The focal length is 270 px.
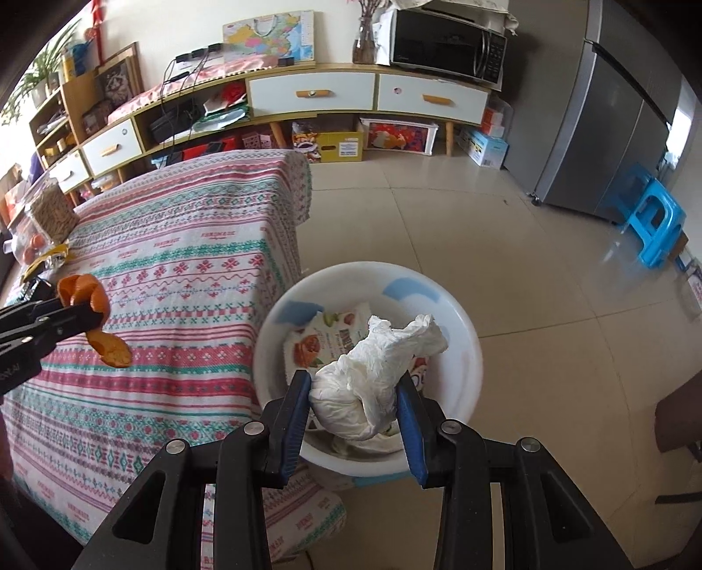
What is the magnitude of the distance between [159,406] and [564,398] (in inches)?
29.26

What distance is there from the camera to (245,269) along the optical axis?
0.243 meters

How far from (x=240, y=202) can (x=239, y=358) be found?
217mm

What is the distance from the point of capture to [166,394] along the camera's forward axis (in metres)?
0.169

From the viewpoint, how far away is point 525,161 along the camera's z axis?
875mm

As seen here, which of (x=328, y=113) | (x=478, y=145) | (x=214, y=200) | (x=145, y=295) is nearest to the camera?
(x=145, y=295)

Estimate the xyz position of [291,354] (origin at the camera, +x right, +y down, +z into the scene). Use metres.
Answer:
(-0.055, 0.041, 0.235)

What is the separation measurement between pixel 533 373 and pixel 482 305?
212 millimetres

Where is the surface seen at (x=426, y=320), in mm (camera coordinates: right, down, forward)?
(28, 4, 98)

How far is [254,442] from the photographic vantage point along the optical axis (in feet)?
0.230

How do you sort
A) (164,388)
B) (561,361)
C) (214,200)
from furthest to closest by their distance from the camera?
(561,361) → (214,200) → (164,388)

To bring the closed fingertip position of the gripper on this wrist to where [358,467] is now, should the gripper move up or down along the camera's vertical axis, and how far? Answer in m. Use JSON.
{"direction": "down", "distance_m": 0.071}

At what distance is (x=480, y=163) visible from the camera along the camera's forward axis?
1.040 metres

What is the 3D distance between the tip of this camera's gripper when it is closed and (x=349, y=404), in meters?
0.028

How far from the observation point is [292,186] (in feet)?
1.349

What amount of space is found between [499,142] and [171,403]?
55.47 inches

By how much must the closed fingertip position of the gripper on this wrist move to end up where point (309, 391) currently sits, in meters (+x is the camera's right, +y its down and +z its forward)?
(-0.019, -0.002, -0.021)

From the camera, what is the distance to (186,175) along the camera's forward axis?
0.347 meters

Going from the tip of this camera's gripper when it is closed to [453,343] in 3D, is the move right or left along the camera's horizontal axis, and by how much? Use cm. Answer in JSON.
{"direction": "right", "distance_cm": 9.4}

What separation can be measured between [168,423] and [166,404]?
15 mm

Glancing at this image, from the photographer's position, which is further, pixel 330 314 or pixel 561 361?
pixel 561 361

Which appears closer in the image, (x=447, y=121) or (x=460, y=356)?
(x=460, y=356)

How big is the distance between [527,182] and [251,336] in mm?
1245

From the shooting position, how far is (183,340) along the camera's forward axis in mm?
197

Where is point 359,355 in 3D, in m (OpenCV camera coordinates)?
(0.003, 0.019, 0.106)

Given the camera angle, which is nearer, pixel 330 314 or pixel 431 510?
pixel 330 314

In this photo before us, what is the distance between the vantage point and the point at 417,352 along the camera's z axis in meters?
0.102
